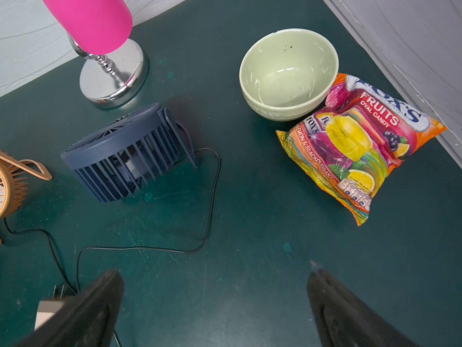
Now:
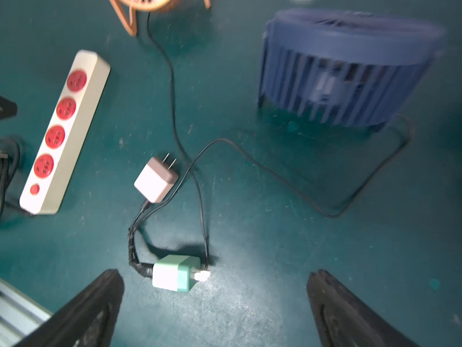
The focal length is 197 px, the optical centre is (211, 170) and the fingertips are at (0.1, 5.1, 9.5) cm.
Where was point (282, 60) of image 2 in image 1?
[88, 175]
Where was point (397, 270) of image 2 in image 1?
[261, 255]
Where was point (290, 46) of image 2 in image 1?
[84, 165]
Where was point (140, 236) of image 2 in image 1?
out of view
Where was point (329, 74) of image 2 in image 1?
[123, 161]
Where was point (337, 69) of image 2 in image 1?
[126, 154]
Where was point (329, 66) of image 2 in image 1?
[118, 158]
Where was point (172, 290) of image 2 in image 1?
out of view
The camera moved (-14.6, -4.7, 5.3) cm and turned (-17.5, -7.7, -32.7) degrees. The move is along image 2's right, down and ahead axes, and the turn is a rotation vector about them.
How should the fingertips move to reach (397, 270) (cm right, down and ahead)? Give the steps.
Match in image 1: (261, 255)
Lens distortion: small
Corrected for the turn = (261, 255) rotated by (17.5, 7.7, 32.7) degrees = (248, 213)
Parallax in x = 248 - 397 = -149 px
Pixels from centre = 248 - 211 = 37 px
Depth = (focal length * move right - pixels from centre * move ahead) / parallax = (197 * (-14.6) - 37 * 5.3) / (-149) = (-2876.2 - 196.1) / (-149) = -3072.3 / (-149) = 20.6 cm
Right of the camera ≈ 19.5 cm
Down from the camera ≈ 9.9 cm
From the fingertips = (right, down, depth) - fingertips = (19.5, 9.9, 20.6) - (0.1, 5.1, 9.5) = (19.4, 4.8, 11.1) cm
If I closed now, would that point be between the fingertips? no
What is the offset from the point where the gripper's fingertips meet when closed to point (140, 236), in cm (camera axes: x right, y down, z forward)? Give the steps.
Match in image 1: out of view, so can't triangulate
Depth ≈ 28.3 cm
Right of the camera ≈ -10.3 cm
Down from the camera ≈ 8.9 cm
From the fingertips = (right, down, depth) - fingertips = (-10.3, 8.9, 28.3) - (0.1, 5.1, 9.5) = (-10.4, 3.8, 18.8) cm
If I closed now, would that point be between the fingertips? no
